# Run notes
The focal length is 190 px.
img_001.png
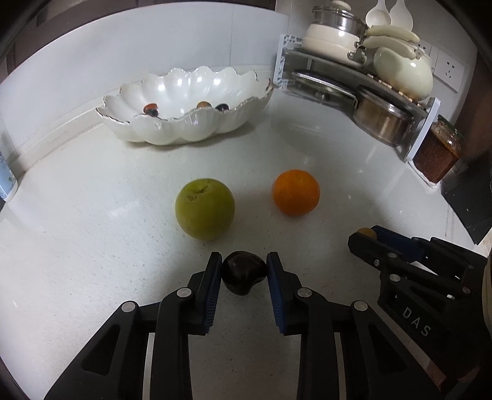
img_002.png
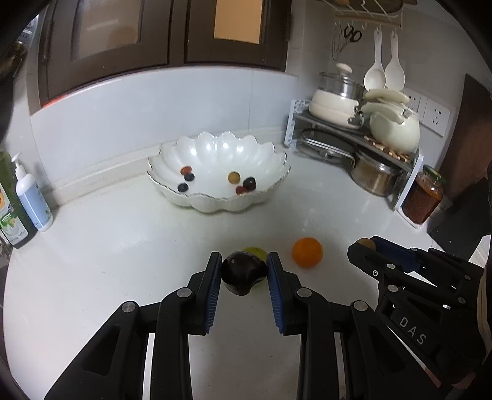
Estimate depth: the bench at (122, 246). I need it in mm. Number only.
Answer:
260
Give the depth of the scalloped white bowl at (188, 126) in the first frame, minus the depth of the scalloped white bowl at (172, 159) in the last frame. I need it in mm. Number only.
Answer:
-221
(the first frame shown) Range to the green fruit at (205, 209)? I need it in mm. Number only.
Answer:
128
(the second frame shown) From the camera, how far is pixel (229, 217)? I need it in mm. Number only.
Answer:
332
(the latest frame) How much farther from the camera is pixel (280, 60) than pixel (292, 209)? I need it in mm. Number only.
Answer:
135
